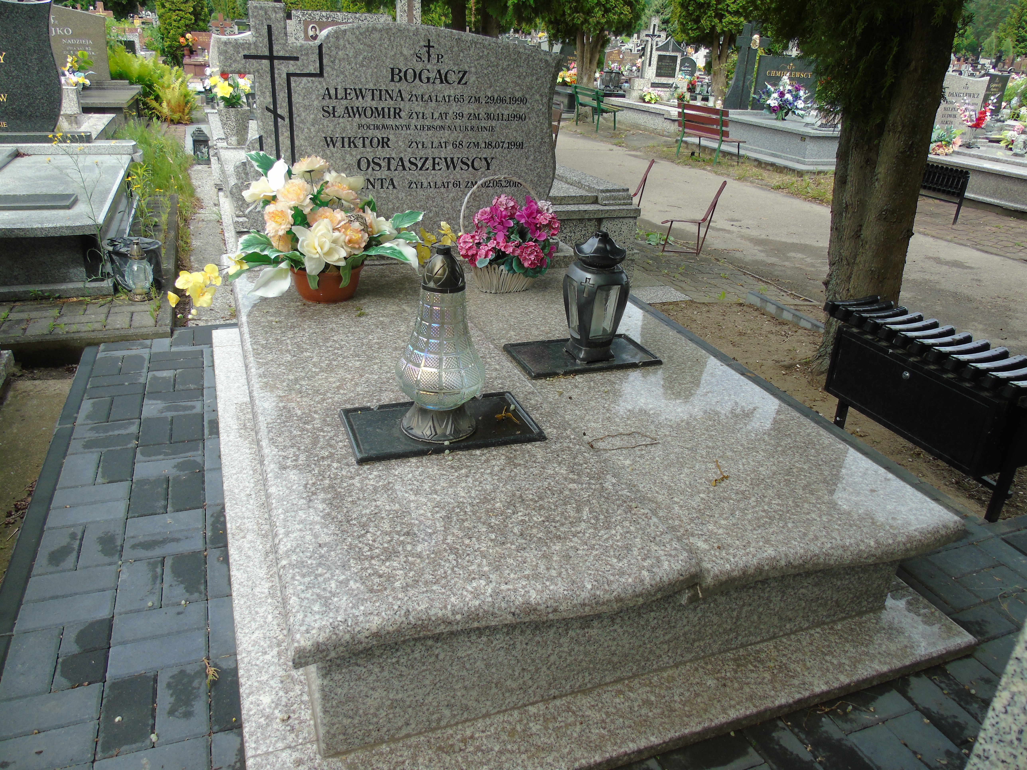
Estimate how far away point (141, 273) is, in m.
3.400
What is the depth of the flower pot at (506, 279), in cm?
314.1
